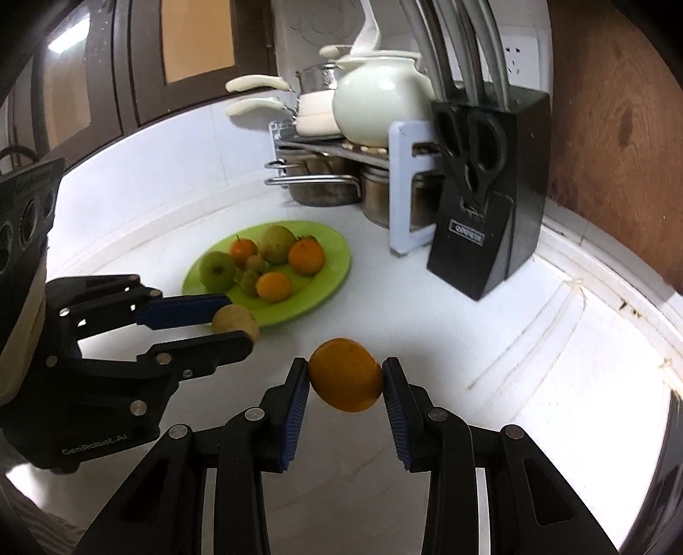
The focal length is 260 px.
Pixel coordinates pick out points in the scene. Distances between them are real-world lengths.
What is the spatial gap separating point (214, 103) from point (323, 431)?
617 mm

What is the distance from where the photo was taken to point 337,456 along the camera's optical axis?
162mm

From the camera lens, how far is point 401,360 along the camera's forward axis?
0.22 meters

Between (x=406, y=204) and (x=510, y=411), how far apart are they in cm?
23.5

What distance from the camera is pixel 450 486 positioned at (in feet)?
0.16

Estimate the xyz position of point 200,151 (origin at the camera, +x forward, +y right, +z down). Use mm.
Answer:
(450, -315, -310)

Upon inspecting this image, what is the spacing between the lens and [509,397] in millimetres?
178

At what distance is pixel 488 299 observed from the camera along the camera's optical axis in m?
0.27

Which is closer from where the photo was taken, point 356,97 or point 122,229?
point 356,97

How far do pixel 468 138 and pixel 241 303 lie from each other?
0.28 metres

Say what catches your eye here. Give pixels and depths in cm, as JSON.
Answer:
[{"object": "orange", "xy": [346, 375], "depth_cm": 10.5}]

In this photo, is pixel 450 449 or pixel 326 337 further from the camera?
pixel 326 337

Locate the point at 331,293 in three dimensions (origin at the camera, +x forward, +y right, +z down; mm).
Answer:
(293, -15, 1)

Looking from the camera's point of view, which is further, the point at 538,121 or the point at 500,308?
the point at 500,308

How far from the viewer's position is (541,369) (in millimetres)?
192

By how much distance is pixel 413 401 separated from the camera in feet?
0.28

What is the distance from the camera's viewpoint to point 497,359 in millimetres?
209

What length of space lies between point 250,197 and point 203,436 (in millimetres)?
593
